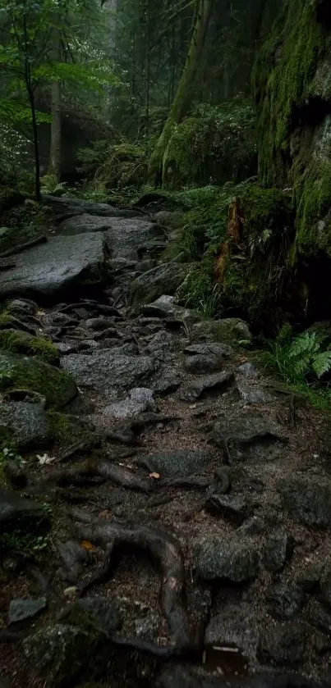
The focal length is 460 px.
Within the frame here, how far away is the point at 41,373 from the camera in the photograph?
14.0 ft

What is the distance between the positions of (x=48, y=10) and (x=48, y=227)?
4.40 metres

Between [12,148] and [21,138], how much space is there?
14.6 inches

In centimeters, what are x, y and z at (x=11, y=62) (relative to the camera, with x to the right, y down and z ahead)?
(-337, -618, 1012)

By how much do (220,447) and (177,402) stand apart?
1.01m

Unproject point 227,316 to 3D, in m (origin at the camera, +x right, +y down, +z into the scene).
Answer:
(0.90, -0.40, 6.69)

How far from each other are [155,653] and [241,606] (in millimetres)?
537

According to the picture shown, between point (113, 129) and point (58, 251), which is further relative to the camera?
point (113, 129)

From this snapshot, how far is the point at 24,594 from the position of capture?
231 cm

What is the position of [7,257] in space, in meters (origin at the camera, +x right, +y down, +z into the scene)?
(-3.08, -1.70, 9.02)

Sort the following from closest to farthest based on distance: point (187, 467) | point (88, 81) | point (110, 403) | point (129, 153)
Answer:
point (187, 467)
point (110, 403)
point (88, 81)
point (129, 153)

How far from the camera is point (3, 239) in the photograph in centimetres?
991

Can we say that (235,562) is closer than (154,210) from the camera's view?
Yes

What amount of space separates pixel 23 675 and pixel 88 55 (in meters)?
17.9

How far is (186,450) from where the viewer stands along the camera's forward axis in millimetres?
3727

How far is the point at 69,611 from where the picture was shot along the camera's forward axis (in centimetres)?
217

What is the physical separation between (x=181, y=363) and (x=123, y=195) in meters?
10.6

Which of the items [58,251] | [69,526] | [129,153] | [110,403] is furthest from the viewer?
[129,153]

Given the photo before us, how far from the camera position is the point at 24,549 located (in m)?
2.52

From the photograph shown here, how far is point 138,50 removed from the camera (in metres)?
21.0

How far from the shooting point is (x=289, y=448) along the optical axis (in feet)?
12.3

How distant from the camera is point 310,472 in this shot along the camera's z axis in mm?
3428

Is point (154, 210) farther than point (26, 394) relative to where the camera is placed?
Yes
